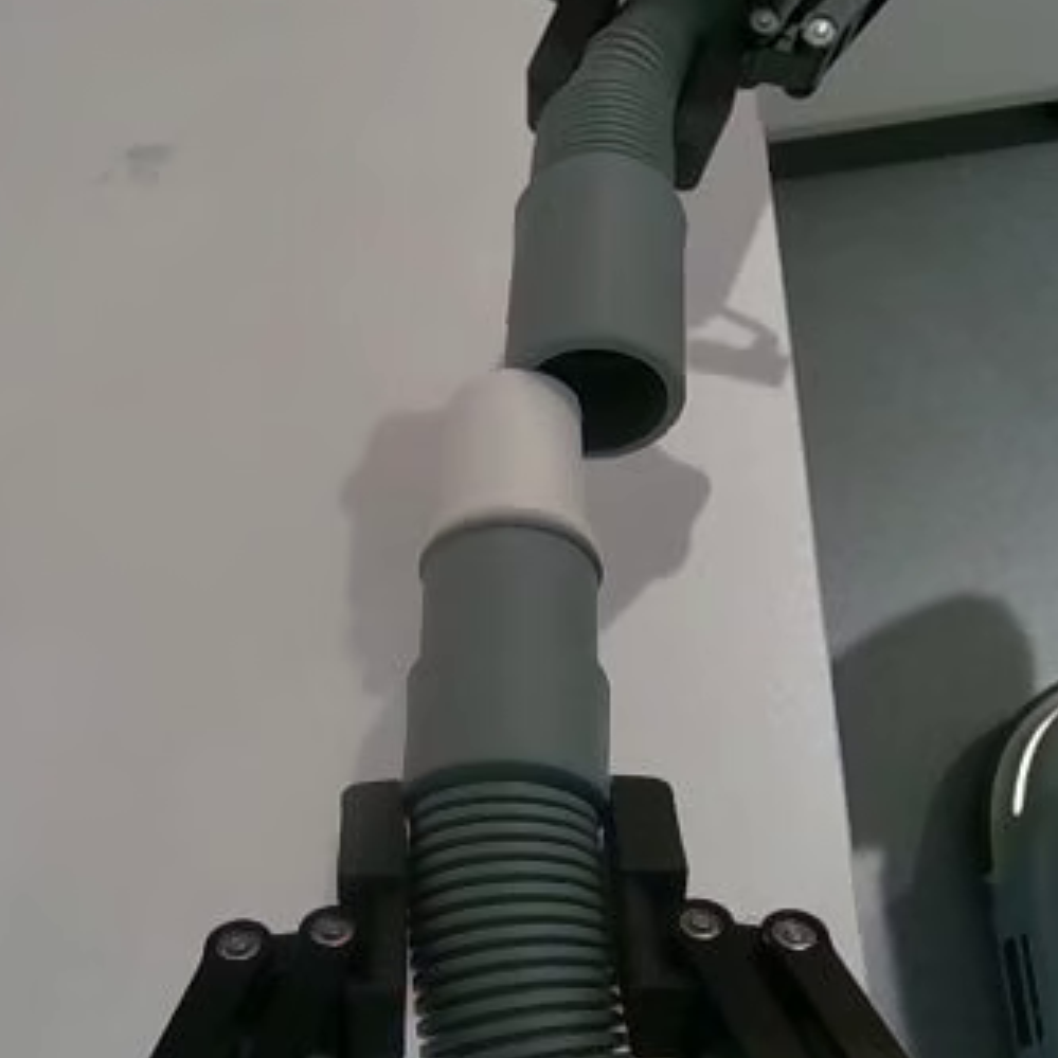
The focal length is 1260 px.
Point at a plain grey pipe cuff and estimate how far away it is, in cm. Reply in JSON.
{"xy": [595, 306], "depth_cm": 21.0}
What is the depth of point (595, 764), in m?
0.175
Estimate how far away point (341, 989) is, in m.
0.154
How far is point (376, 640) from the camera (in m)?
0.324
